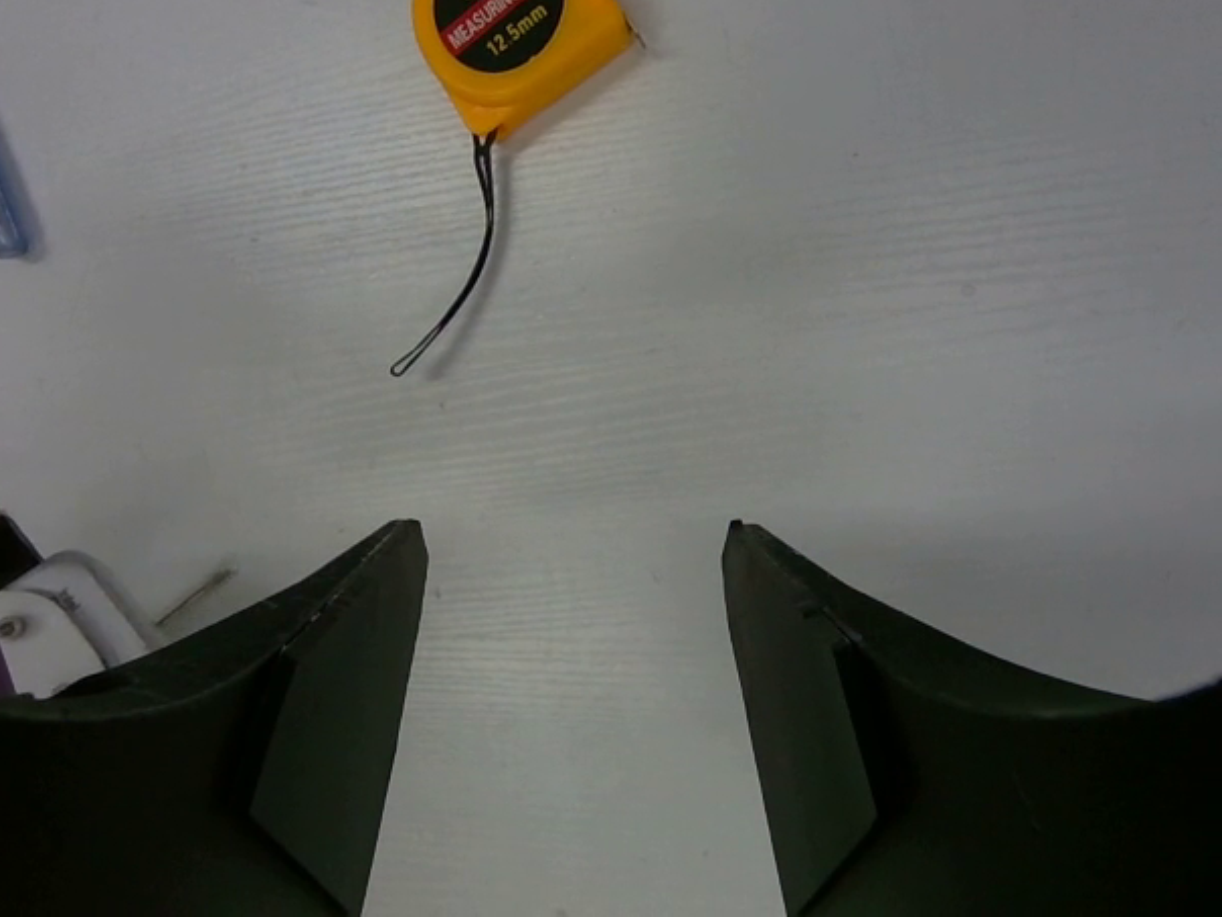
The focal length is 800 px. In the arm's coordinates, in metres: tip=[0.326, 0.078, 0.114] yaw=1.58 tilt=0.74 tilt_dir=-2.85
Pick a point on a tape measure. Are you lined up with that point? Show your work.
Tape measure: pixel (516, 21)
Where the gripper would land, going straight down: (661, 440)
Error right in the image ≈ -0.039 m
Error up in the image ≈ 0.124 m
Image right, in the arm's axes = (cos(yaw), sin(yaw)) = (cos(1.58), sin(1.58)) = (-0.009, 1.000)
Image up, in the arm's axes = (-sin(yaw), cos(yaw)) = (-1.000, -0.009)
Move = error right × image right + error up × image up = -0.039 × (-0.009, 1.000) + 0.124 × (-1.000, -0.009) = (-0.124, -0.040) m
Target = tip + move = (0.326, 0.078) + (-0.124, -0.040) = (0.202, 0.038) m
Distance to move = √((-0.124)² + (-0.040)²) = 0.130 m
Lined up (within 0.02 m)? 0.130 ≥ 0.02, so no
